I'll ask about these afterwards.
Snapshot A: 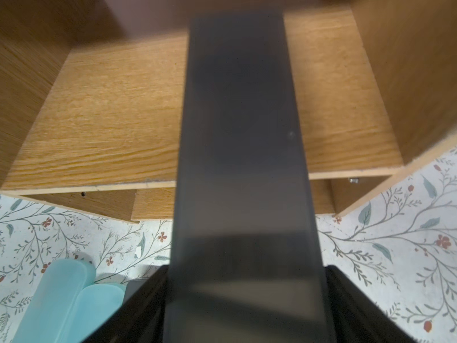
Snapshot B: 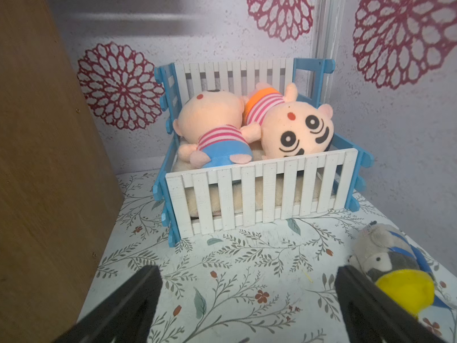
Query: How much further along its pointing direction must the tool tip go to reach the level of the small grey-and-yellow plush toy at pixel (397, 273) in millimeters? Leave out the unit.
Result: 59
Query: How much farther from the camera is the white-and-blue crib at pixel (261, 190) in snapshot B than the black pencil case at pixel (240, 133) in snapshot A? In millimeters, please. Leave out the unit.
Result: 170
